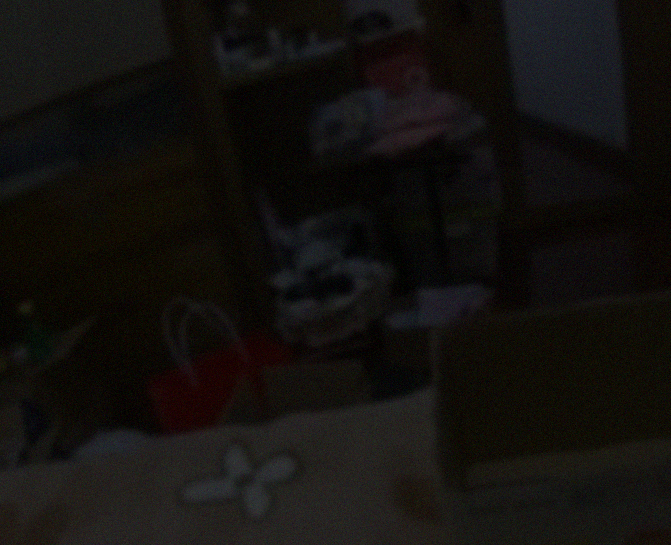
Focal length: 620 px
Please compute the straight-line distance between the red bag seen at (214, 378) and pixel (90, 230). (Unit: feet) 2.3
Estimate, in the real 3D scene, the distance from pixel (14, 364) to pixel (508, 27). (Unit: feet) 5.6
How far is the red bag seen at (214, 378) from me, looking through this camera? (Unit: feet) 3.0
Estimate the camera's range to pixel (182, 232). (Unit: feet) 4.7
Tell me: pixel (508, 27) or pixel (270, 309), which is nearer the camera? pixel (270, 309)
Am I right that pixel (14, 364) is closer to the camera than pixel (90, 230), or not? Yes.
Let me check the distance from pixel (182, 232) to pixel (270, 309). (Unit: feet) 0.9
